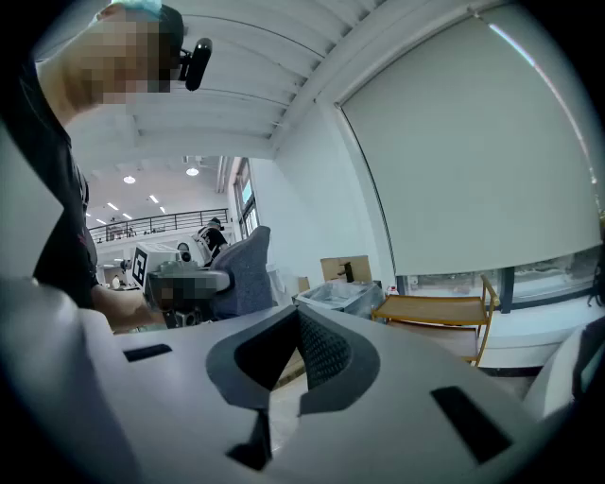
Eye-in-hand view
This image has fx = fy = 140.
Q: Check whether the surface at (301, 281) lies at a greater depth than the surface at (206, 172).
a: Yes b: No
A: b
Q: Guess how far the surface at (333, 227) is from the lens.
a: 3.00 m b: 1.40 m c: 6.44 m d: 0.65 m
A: b
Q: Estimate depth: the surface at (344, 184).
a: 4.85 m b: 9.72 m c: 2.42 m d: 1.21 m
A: d
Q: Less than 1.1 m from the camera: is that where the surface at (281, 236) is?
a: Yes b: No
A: b
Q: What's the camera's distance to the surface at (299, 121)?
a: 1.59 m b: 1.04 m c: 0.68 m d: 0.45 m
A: a
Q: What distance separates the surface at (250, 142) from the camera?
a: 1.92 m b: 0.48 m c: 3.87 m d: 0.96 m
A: a
